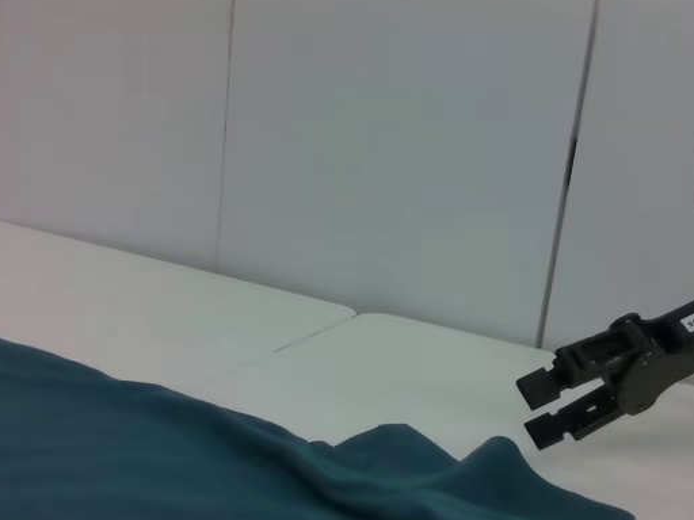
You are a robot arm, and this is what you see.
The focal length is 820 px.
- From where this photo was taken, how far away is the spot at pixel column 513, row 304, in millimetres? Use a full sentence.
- The spot at pixel column 513, row 304 has a depth from the camera of 827 millimetres.
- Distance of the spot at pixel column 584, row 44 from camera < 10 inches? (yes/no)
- no
